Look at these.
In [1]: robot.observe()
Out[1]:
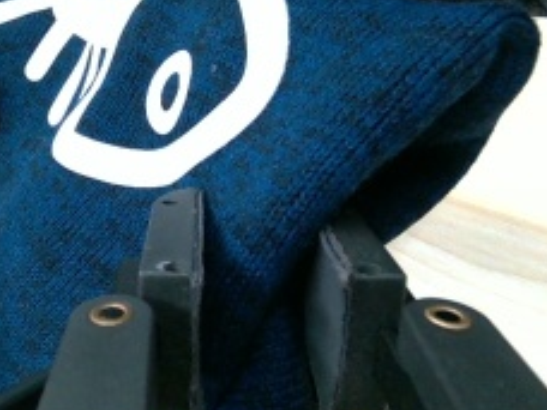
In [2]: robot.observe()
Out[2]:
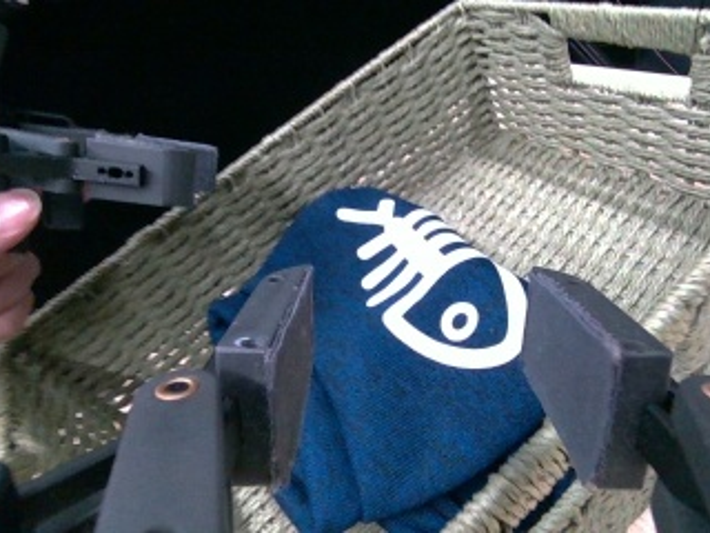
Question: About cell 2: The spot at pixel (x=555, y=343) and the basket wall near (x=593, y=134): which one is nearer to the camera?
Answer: The spot at pixel (x=555, y=343).

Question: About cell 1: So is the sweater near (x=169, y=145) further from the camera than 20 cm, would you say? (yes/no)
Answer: No.

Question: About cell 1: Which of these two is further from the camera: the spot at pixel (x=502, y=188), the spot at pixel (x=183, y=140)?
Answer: The spot at pixel (x=502, y=188).

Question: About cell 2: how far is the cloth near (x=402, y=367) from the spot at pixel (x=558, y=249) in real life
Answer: About 14.2 cm.

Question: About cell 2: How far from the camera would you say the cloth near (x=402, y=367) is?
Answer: About 24.1 cm.

